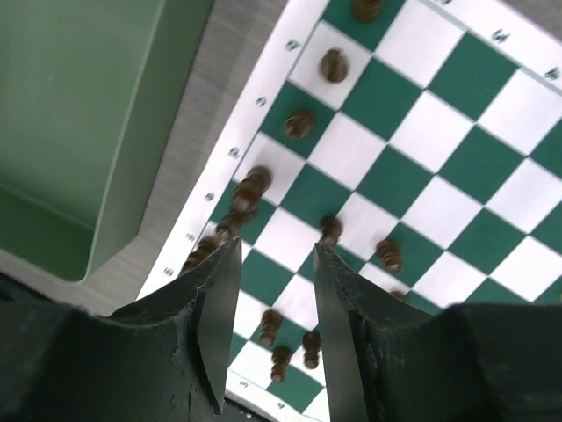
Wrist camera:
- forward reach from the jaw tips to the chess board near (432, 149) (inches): 3.2
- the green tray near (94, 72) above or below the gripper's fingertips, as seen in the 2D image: above
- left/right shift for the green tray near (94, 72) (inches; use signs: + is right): -4.8
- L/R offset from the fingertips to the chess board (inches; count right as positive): 3.7
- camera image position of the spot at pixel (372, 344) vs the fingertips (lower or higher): lower
